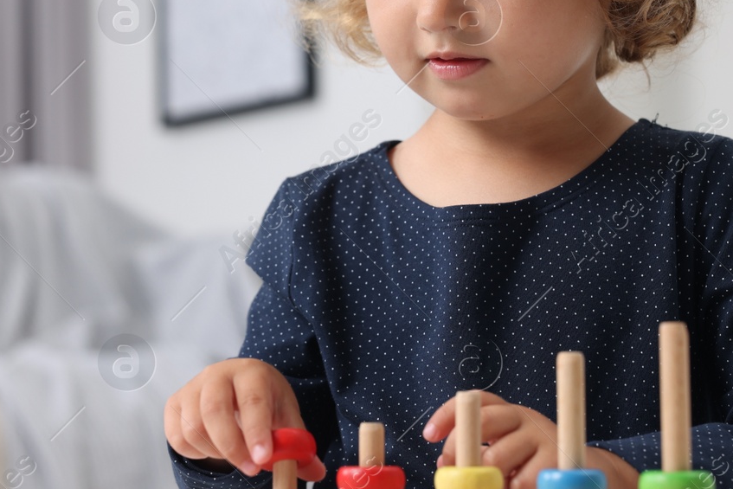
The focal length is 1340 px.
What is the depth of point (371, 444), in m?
0.63
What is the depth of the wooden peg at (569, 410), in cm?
55.4
